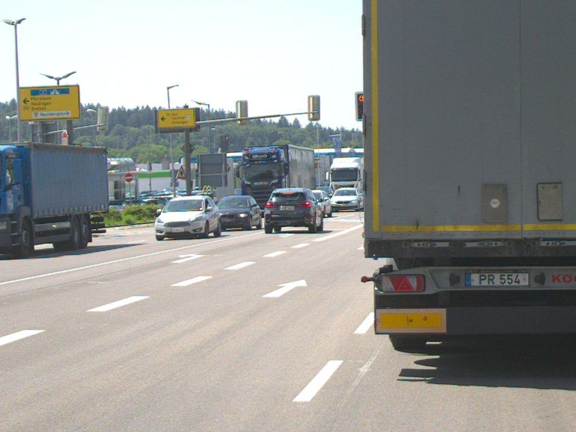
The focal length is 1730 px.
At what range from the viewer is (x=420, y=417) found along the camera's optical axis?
12.0m

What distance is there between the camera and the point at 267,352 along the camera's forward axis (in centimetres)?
1678

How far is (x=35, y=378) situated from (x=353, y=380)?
268 cm

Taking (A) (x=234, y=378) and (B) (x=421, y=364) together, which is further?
(B) (x=421, y=364)

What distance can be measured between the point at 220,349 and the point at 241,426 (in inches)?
224

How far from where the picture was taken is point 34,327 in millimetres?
19896

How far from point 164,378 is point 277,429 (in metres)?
3.47

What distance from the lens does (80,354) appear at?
54.7ft

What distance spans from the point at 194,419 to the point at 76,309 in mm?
11127

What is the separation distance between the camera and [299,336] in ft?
61.2

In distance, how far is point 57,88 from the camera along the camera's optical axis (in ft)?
232

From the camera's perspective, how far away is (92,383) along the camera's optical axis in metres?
14.2

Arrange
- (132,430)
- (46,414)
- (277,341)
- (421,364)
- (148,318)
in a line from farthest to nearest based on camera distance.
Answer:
1. (148,318)
2. (277,341)
3. (421,364)
4. (46,414)
5. (132,430)

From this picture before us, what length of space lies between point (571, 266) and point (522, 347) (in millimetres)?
935

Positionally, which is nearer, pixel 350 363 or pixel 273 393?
pixel 273 393

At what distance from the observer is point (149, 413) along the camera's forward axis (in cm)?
1226

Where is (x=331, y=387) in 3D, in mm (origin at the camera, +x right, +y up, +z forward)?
(345, -1356, 13819)

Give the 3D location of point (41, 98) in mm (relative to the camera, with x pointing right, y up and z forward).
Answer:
(-10069, 4758, 70713)

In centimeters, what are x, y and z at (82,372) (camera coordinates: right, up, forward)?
(-179, -135, 1507)

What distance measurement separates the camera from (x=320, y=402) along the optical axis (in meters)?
12.8

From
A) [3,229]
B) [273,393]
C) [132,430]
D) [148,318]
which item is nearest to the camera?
[132,430]

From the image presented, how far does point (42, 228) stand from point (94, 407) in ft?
115
